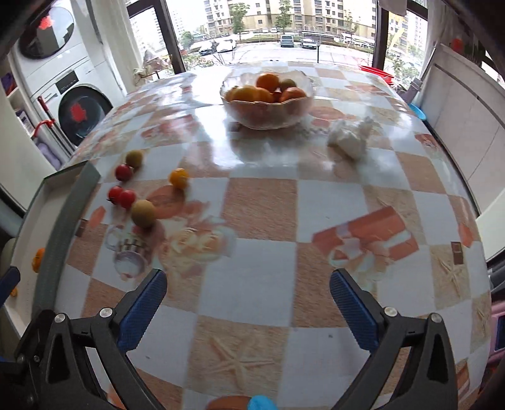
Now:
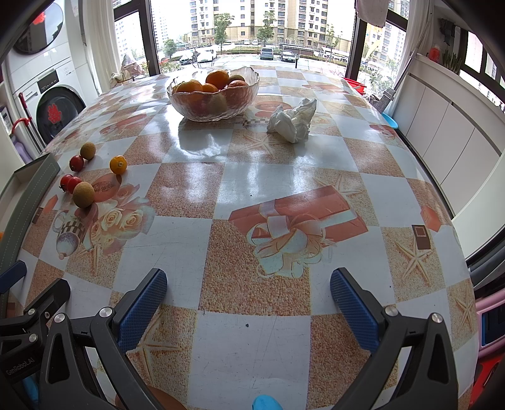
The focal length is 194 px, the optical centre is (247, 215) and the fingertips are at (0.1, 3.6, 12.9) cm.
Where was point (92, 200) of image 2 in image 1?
[153, 216]
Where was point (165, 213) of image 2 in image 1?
[247, 235]
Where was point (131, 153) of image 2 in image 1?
[189, 163]
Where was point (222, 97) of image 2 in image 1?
[283, 107]
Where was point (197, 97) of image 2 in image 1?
[258, 107]
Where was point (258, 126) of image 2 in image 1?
[318, 137]
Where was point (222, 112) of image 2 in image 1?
[283, 122]
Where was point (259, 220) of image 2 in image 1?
[337, 243]
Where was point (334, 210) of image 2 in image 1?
[394, 230]
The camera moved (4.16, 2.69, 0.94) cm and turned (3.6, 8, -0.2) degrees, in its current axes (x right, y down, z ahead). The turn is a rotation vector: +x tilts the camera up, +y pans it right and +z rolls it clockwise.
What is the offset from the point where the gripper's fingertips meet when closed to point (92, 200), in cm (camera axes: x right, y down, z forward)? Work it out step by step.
In image 1: (153, 216)
Lens distortion: too large to triangulate
Estimated depth ~ 14.6 cm
Right of the camera ~ -15.3 cm
Down from the camera ~ -1.5 cm
From the fingertips = (right, down, depth) - fingertips = (-15.3, -1.5, 14.6) - (0.1, 3.6, 12.9) = (-15.4, -5.1, 1.7) cm
Would the fingertips close on that exact spot? no
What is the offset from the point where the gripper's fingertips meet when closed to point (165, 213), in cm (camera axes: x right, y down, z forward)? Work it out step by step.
In image 1: (247, 235)
Lens distortion: too large to triangulate
Estimated depth ~ 14.1 cm
Right of the camera ~ -6.4 cm
Down from the camera ~ -0.1 cm
From the fingertips = (right, down, depth) - fingertips = (-6.4, -0.1, 14.1) - (0.1, 3.6, 12.9) = (-6.5, -3.7, 1.2) cm
Would the fingertips close on that exact spot? no
